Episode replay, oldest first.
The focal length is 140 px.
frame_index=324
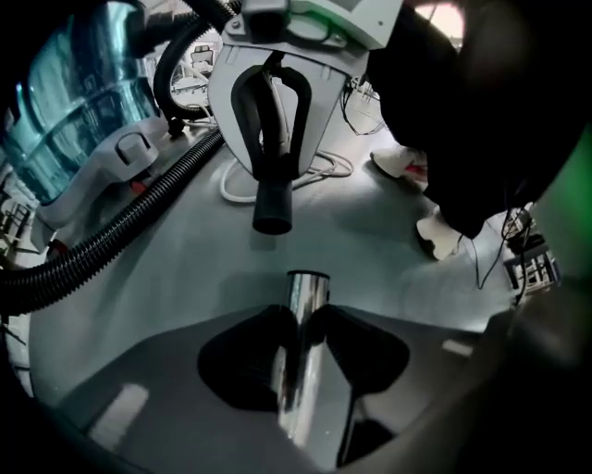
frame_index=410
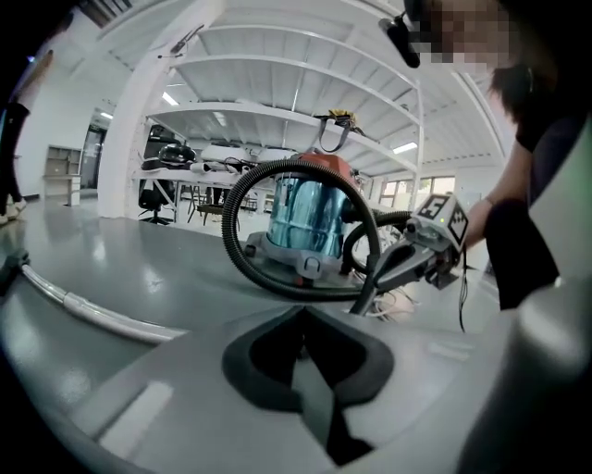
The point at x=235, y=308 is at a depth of 27.2 cm.
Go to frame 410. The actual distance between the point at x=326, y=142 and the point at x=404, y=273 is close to 96.2 cm.
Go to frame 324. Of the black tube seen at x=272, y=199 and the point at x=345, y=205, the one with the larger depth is the point at x=345, y=205.
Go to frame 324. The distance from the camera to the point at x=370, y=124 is 63.3 cm.
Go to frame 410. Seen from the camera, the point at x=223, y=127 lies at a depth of 84.3 cm.
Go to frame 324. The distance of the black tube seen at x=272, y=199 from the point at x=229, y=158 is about 21.4 cm.
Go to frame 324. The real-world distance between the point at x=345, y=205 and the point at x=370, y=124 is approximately 79.7 cm.
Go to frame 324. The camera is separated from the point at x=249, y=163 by 10.8 cm.
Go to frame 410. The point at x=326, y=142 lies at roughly 84.0 cm from the camera.
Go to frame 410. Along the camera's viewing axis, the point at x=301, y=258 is 37.4 cm out.
